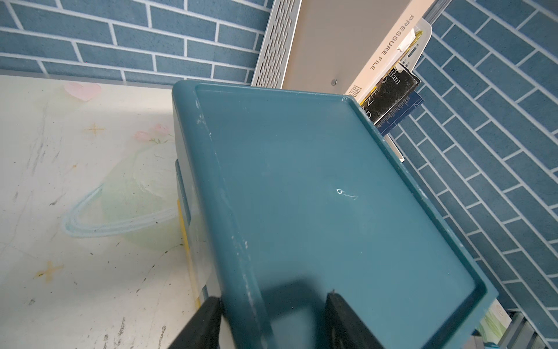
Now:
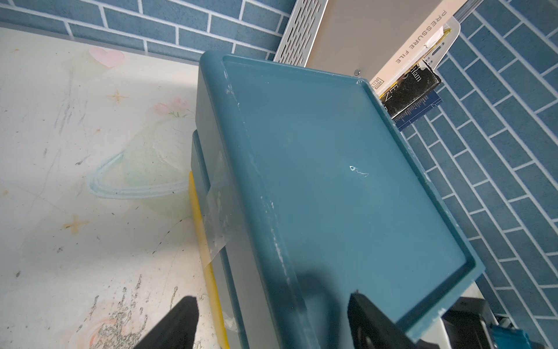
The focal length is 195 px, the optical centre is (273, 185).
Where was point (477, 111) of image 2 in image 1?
[460, 106]
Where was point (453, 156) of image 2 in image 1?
[442, 152]
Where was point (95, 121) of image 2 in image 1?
[71, 157]
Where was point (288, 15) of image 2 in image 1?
[263, 32]
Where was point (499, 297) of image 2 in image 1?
[508, 291]
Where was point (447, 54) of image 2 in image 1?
[423, 54]
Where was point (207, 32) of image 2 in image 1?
[185, 56]
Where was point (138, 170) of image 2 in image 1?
[118, 203]
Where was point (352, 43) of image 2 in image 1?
[326, 54]
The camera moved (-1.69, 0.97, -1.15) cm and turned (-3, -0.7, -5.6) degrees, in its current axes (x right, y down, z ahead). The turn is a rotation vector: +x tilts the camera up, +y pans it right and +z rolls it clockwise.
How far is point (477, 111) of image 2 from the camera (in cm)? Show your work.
Same point in image 1: (460, 106)
Lens distortion: small
Without the rotation = (460, 106) rotated by (3, 0.7, 5.6) degrees = (476, 112)
Parallax in x = 476 - 477 = -1 px, too small to triangulate
Depth: about 53.7 cm
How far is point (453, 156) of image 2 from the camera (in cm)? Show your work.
Same point in image 1: (442, 152)
Lens distortion: small
Without the rotation = (442, 152) rotated by (3, 0.7, 5.6) degrees = (451, 158)
Parallax in x = 451 - 453 = -2 px, too small to triangulate
Depth: about 59.0 cm
